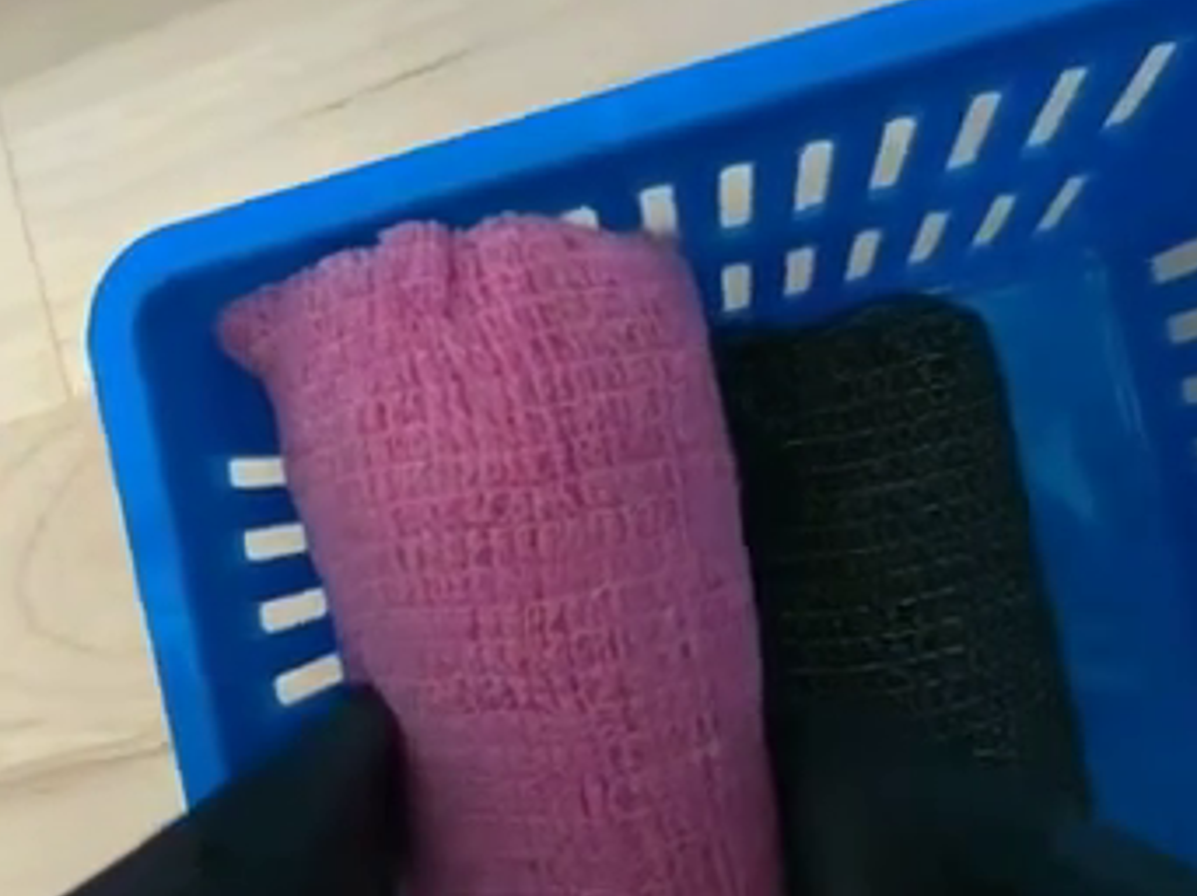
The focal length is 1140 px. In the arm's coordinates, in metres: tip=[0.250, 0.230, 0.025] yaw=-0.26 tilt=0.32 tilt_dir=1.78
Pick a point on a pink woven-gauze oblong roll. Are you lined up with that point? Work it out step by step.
Pink woven-gauze oblong roll: at (554, 645)
Going straight down, the gripper lands at: (583, 713)
Gap right in the picture ≈ -0.002 m
Gap up in the picture ≈ 0.010 m
Picture right, in the arm's axes = (cos(yaw), sin(yaw)) = (cos(-0.26), sin(-0.26)) = (0.966, -0.257)
Picture up, in the arm's axes = (-sin(yaw), cos(yaw)) = (0.257, 0.966)
Move = gap right * picture right + gap up * picture up = -0.002 * (0.966, -0.257) + 0.010 * (0.257, 0.966) = (0.001, 0.010) m
New position = tip + move = (0.250, 0.230) + (0.001, 0.010) = (0.251, 0.240) m
Length of the move = sqrt(0.001^2 + 0.010^2) = 0.010 m
Lined up (within 0.02 m)? 0.010 < 0.02, so yes
